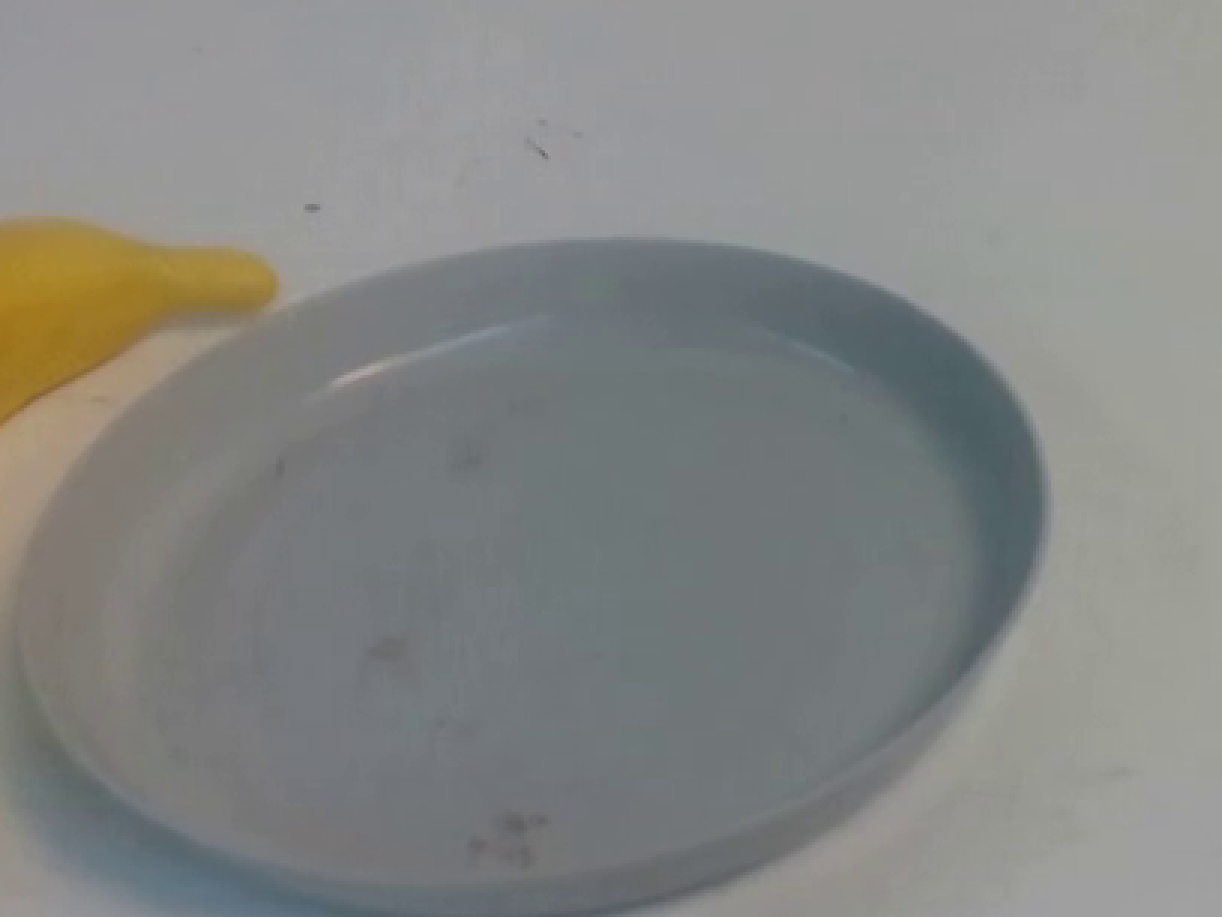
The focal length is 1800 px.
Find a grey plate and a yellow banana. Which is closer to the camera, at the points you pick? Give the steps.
Grey plate: pixel (531, 582), depth ≈ 33.5 cm
Yellow banana: pixel (16, 307), depth ≈ 37.0 cm
Compare the depths: 33.5 < 37.0
Answer: grey plate
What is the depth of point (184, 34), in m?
0.511
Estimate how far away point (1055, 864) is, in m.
0.286
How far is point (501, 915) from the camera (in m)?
0.273
